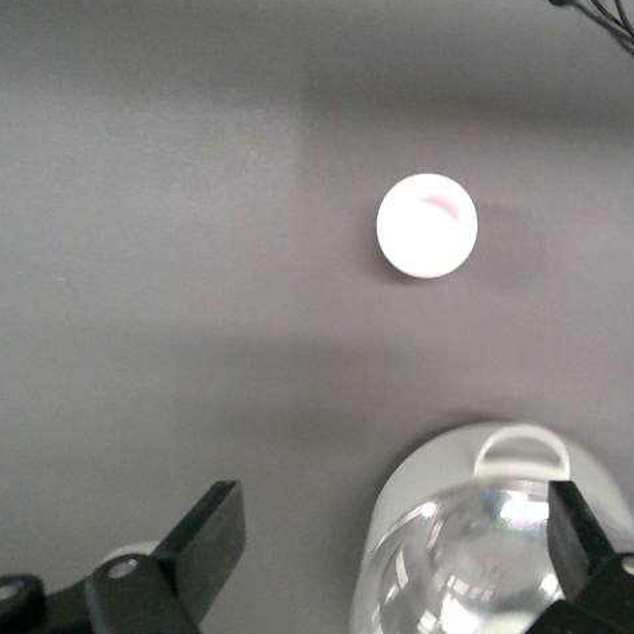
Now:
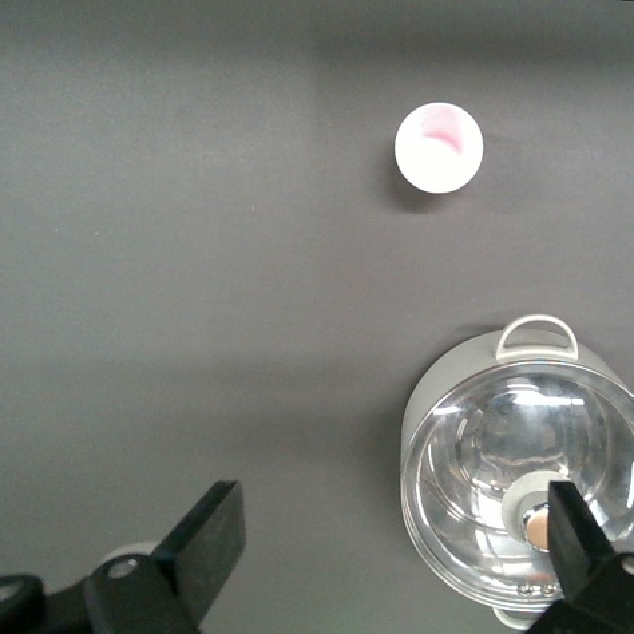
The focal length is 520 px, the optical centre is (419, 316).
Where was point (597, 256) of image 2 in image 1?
[605, 346]
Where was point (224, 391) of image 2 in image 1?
[184, 457]
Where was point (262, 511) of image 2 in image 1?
hidden
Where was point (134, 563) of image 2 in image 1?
on the gripper
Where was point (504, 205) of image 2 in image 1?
[504, 282]
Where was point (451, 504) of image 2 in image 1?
[417, 616]
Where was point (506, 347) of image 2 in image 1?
[487, 457]
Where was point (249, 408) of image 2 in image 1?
[209, 478]
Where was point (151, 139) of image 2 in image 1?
[125, 184]
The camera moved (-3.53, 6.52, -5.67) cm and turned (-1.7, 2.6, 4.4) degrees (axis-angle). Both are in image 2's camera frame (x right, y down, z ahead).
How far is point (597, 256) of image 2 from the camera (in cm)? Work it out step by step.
Match in image 1: (605, 346)
Lens distortion: small
Without the rotation = (605, 346) rotated by (1.7, -2.6, -4.4) degrees = (580, 317)
Disparity in y = 317 − 256 = 61 px
Pixels from centre = 317 − 316 = 1 px
Depth = (focal length × move down − pixels from centre × move ahead) ÷ disparity = (520 × 6.52 − 1 × (-5.67)) ÷ 61 = (3390.4 − (-5.67)) ÷ 61 = 3396.07 ÷ 61 = 55.7 cm
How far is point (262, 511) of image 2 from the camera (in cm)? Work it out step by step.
Match in image 1: hidden, so can't triangulate
Estimated depth ≈ 60.6 cm
